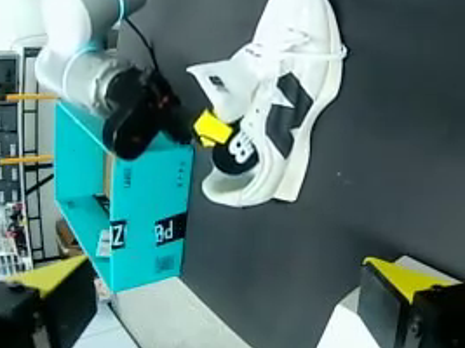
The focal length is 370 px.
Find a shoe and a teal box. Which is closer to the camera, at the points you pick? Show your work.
Shoe: at (281, 79), depth ≈ 40.7 cm
Teal box: at (141, 218), depth ≈ 62.2 cm
Compare the depths: 40.7 < 62.2
Answer: shoe
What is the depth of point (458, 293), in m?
0.07
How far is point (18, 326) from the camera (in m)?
0.06
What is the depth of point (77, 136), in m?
0.91
